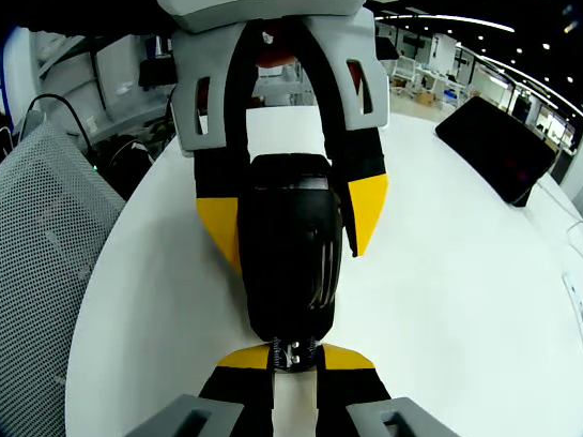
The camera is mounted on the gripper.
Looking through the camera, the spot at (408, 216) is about 0.202 m away.
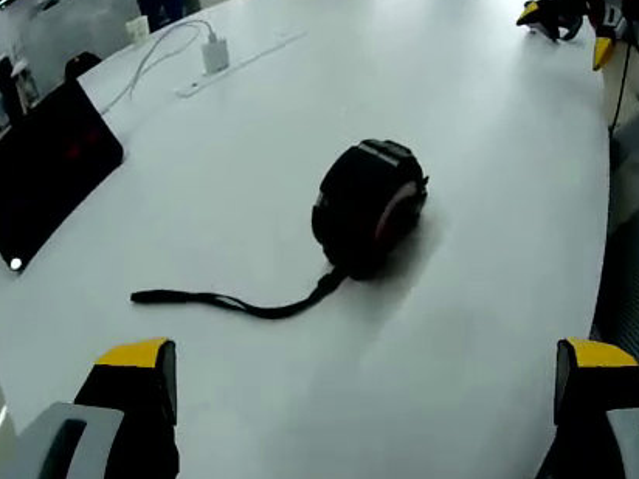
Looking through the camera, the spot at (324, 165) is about 0.329 m away.
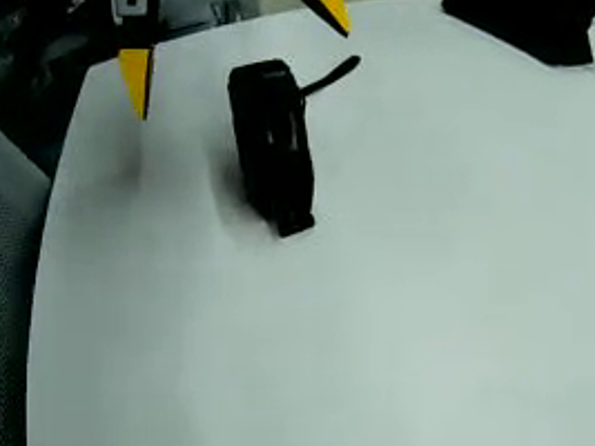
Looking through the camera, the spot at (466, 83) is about 0.397 m away.
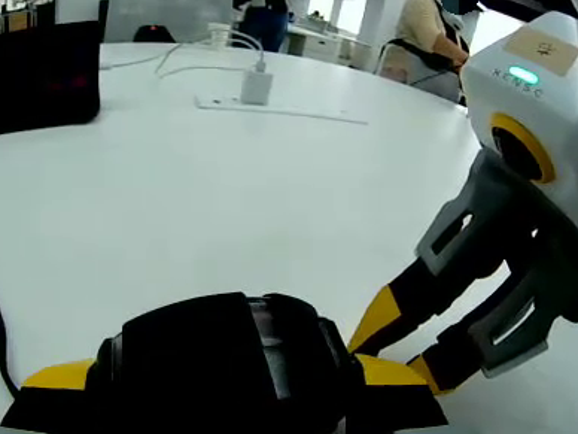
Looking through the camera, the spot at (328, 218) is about 0.284 m away.
